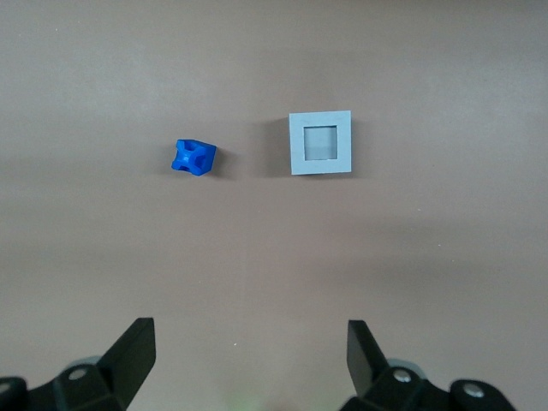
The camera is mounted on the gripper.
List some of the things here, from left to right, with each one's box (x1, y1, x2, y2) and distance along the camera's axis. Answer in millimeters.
blue plastic cube: [171, 140, 217, 176]; 489 mm
light blue square box: [289, 110, 351, 175]; 502 mm

